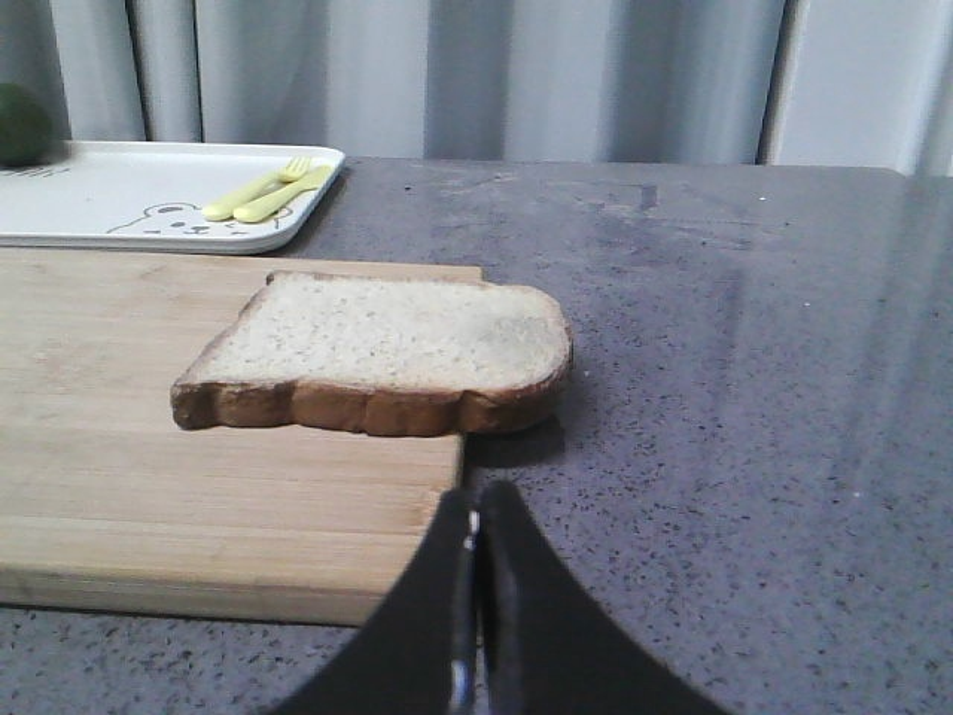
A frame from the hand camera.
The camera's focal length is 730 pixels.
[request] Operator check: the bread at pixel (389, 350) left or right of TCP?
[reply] The answer is left.
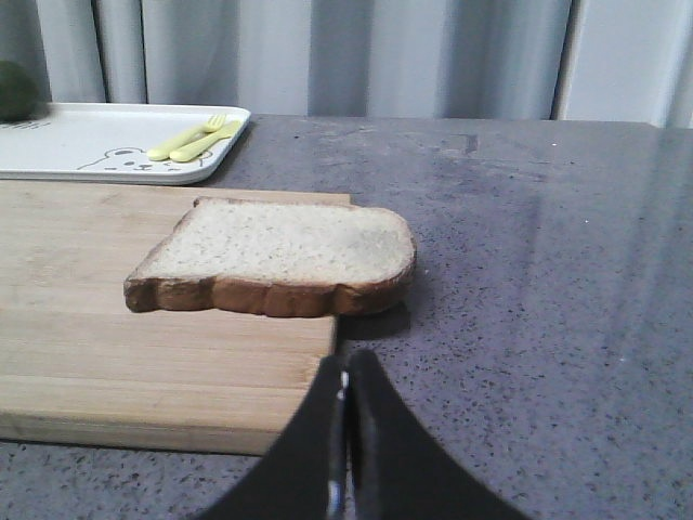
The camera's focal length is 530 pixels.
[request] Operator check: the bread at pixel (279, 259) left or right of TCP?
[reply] The answer is left.
